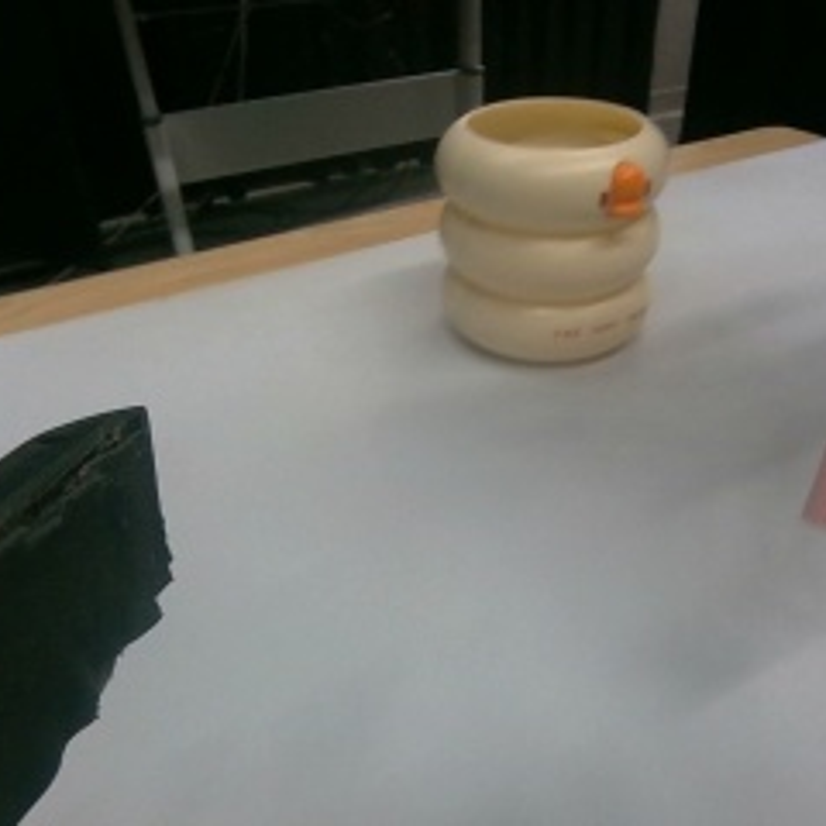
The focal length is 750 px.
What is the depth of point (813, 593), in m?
0.243
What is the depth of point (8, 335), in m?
0.392
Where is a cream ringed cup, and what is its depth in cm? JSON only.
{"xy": [548, 221], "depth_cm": 30.8}
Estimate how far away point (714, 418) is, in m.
0.319
